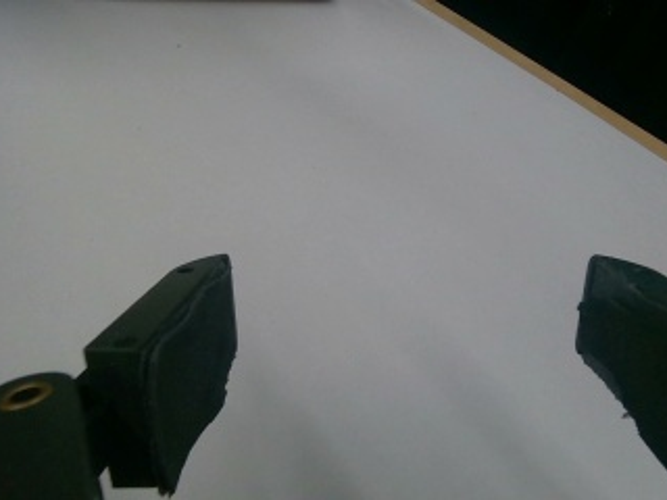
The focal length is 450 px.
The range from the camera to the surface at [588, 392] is 17.7 cm.
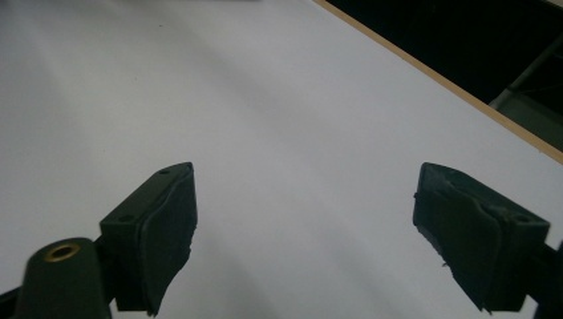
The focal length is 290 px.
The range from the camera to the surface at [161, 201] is 7.1 cm.
